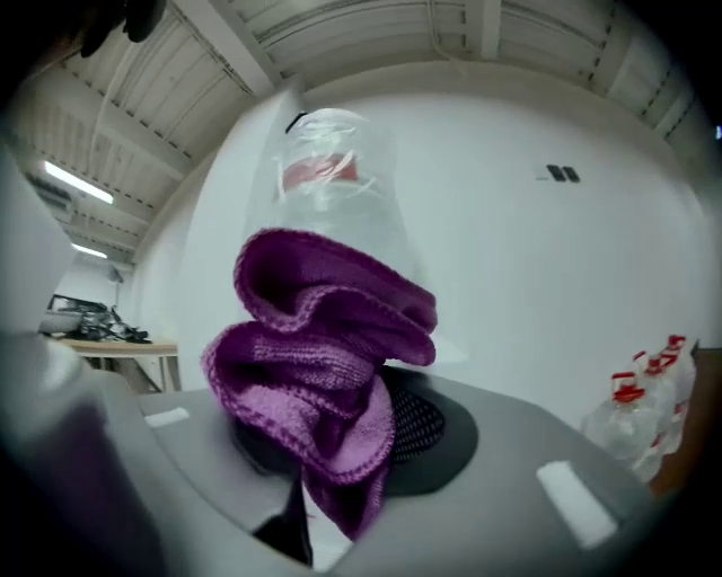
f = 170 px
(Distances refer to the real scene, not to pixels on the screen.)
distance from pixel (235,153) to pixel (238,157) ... 10.0 centimeters
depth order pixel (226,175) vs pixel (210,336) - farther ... Pixel (226,175)
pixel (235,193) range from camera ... 55.5 centimeters
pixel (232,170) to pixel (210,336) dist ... 75.9 centimeters
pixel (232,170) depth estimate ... 62.3 centimeters
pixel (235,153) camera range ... 67.9 centimeters
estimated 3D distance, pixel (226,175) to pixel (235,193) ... 25.8 centimeters
